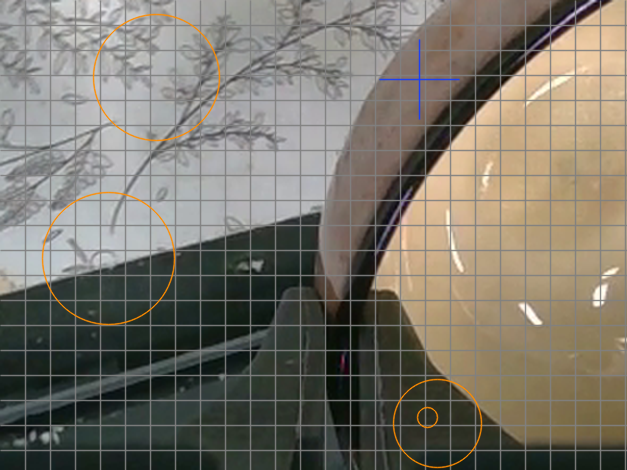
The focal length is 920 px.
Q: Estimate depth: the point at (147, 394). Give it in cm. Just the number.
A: 26.1
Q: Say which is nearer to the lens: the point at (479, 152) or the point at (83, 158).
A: point at (479, 152)
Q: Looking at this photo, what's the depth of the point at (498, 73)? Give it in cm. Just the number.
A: 11.3
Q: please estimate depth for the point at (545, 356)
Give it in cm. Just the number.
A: 18.9
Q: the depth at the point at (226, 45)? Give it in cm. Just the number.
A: 24.3
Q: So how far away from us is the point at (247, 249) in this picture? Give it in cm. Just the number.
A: 26.1
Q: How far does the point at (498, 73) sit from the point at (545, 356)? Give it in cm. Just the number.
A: 9.2
